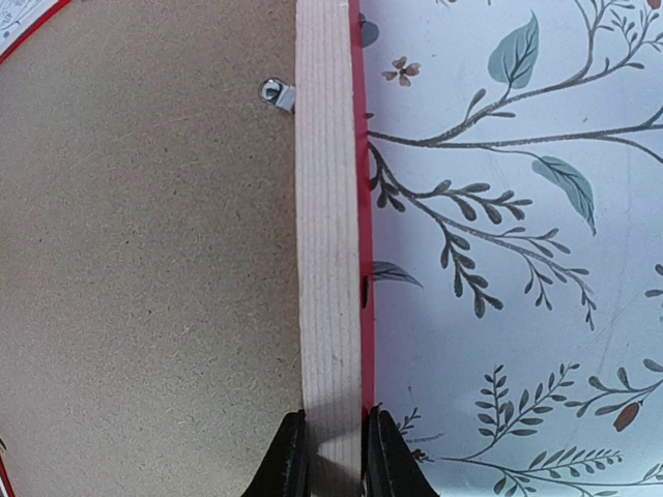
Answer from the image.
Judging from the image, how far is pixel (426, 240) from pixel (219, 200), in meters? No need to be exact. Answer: They're about 0.07 meters apart.
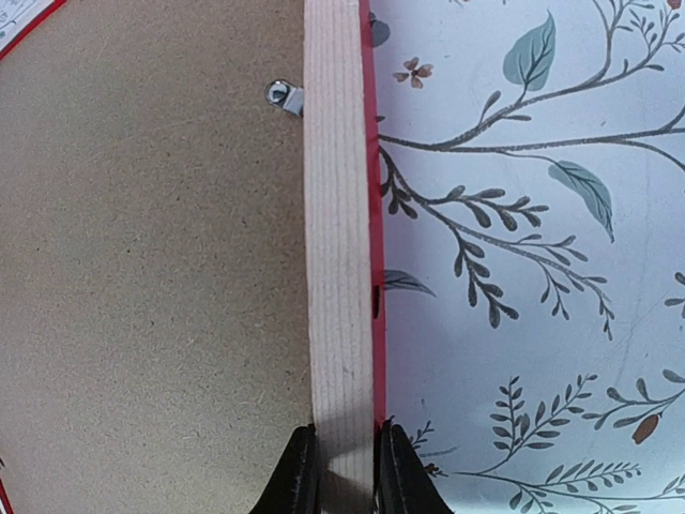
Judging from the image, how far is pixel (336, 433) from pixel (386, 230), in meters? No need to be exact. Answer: They're about 0.06 meters apart.
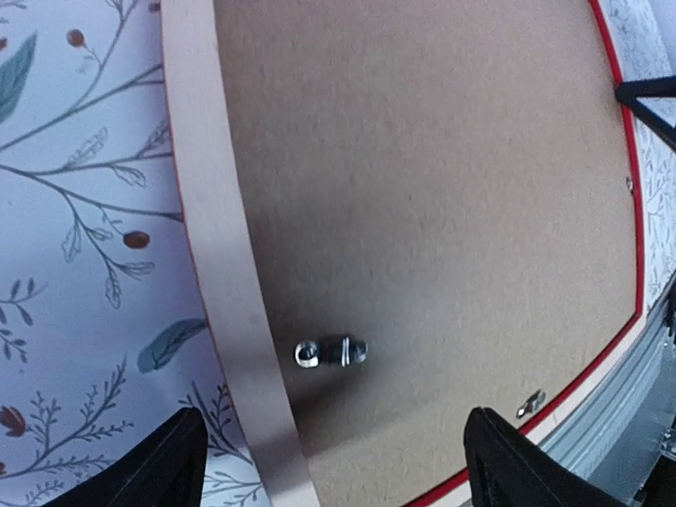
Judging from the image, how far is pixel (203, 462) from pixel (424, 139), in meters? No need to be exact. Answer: They're about 0.14 meters apart.
